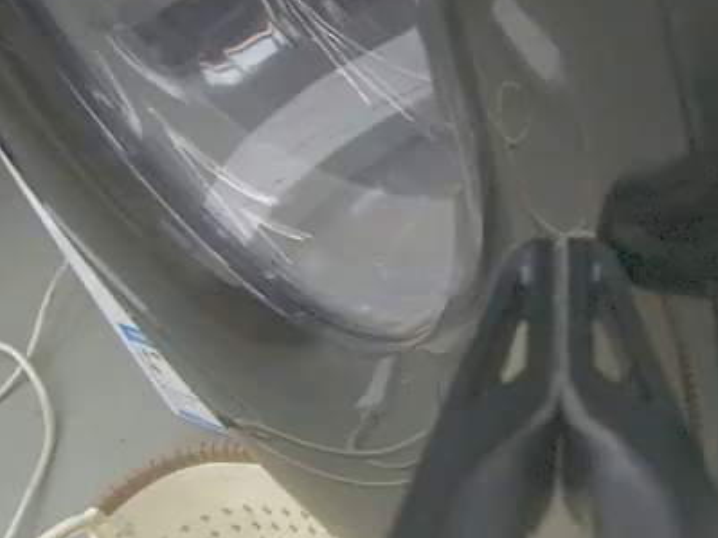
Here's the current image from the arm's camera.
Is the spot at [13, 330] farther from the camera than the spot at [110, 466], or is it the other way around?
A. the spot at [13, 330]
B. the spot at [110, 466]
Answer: A. the spot at [13, 330]
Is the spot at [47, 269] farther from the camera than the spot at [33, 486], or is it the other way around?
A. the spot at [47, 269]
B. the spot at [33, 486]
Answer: A. the spot at [47, 269]
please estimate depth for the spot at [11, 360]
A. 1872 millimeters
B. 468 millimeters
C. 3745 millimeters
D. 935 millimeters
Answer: D. 935 millimeters
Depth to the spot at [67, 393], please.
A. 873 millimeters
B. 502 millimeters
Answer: A. 873 millimeters
